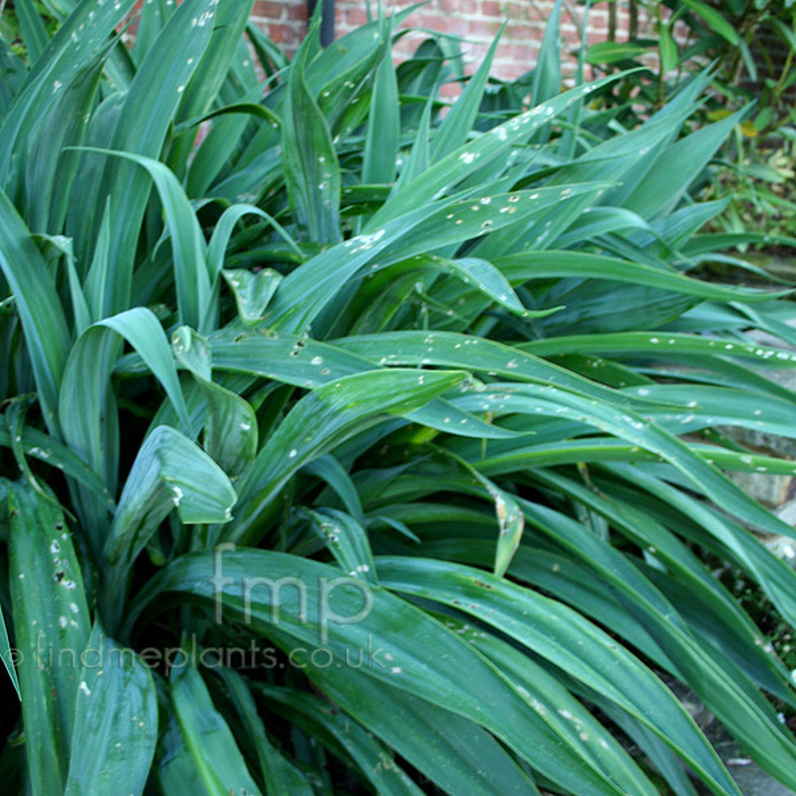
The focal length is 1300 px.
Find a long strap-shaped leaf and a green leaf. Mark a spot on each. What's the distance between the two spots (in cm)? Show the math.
Long strap-shaped leaf: pixel (100, 397), depth ≈ 187.8 cm
Green leaf: pixel (329, 430), depth ≈ 172.7 cm
Gap across the image ≈ 34.2 cm
Depth gap = 187.8 - 172.7 = 15.1 cm
Distance = √(gap across the image² + depth gap²) = √(34.2² + 15.1²) = 37.4 cm
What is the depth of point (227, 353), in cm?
187.9
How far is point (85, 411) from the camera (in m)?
1.861
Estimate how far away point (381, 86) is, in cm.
250.0
